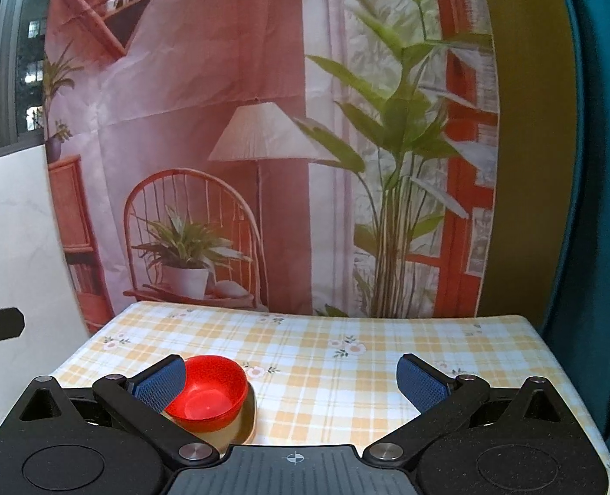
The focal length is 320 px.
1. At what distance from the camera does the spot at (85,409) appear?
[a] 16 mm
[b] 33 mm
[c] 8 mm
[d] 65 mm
d
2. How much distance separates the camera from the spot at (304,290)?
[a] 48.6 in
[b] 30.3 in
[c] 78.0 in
b
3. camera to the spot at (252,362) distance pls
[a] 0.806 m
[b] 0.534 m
b
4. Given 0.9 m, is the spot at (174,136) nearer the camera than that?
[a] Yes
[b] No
a
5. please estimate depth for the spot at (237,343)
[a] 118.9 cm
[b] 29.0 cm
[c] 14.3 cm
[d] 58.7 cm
d
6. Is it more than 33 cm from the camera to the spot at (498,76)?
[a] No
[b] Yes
b
